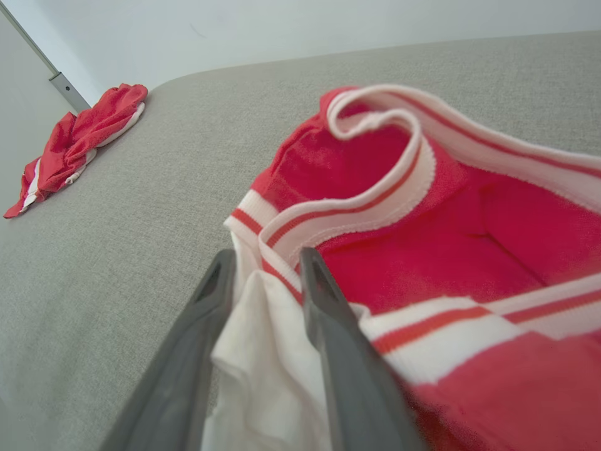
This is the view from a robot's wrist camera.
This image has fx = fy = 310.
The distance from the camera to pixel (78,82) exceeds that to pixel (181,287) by 73.6 centimetres.
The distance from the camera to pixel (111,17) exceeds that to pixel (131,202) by 44.0 centimetres.
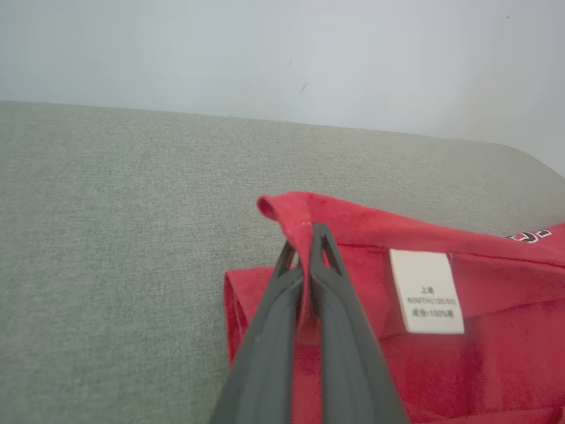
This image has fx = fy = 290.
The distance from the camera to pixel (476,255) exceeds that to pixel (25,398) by 4.1 centimetres.
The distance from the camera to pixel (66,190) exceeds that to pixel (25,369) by 7.4 centimetres.
